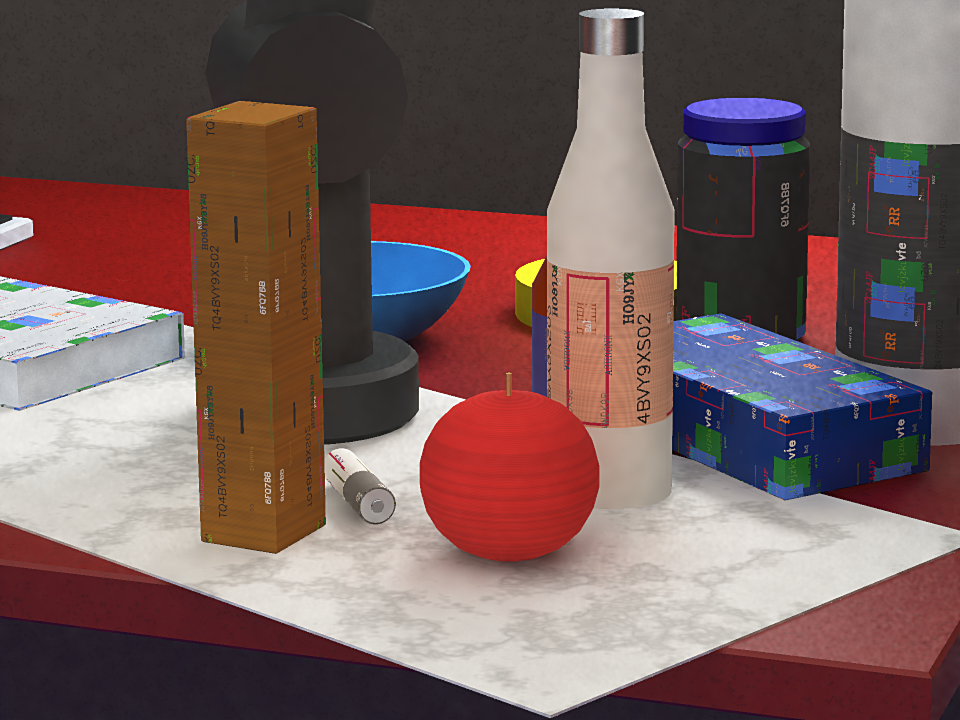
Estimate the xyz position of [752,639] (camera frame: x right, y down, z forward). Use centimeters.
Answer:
(11.4, 11.7, 124.4)

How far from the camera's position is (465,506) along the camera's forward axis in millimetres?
1304

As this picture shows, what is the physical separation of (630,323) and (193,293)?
205 millimetres

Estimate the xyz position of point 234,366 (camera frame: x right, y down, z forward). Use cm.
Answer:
(-11.0, 0.3, 133.4)

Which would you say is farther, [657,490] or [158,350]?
[158,350]

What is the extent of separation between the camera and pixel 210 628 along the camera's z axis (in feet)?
4.324

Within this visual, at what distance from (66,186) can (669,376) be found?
825 mm

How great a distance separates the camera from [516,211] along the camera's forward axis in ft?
6.655

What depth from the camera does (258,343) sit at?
1.325m

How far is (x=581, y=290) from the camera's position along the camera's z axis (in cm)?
138.3

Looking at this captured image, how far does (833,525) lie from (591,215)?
0.183m

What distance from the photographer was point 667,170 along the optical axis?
1.983m

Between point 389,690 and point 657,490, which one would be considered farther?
point 389,690

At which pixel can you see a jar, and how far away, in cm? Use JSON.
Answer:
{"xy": [744, 213], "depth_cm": 164.9}

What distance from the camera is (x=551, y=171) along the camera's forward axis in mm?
2012

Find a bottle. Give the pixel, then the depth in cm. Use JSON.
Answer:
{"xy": [614, 271], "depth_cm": 137.7}

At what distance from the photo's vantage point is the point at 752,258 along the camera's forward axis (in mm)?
1656

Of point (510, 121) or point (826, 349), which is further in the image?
point (510, 121)

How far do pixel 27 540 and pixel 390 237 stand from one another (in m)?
0.630
